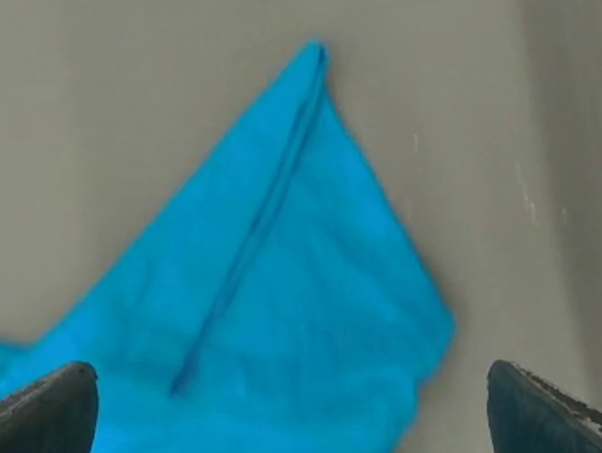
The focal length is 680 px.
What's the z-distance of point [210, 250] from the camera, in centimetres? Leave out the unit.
29
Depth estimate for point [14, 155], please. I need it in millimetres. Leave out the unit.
334
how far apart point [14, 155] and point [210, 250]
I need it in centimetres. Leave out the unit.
12
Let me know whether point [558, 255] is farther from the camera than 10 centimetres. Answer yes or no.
Yes.
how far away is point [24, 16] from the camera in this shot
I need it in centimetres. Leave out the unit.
35
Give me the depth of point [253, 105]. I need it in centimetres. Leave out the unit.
30
